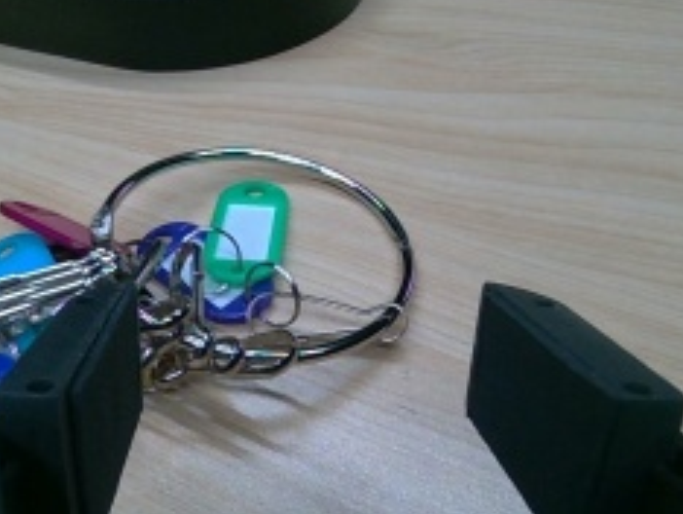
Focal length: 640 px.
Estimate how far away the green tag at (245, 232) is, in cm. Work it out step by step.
True span ≈ 1.9 cm
Edge pixels: (219, 229), (283, 238)
Apparent span = √((283 - 219)² + (238 - 229)²) = 65 px
Distance from the camera = focal length × true span / apparent span = 640 × 1.9 / 65 = 18.7 cm
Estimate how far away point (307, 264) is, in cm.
17.7
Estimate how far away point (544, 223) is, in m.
0.179
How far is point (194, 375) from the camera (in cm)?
15.5
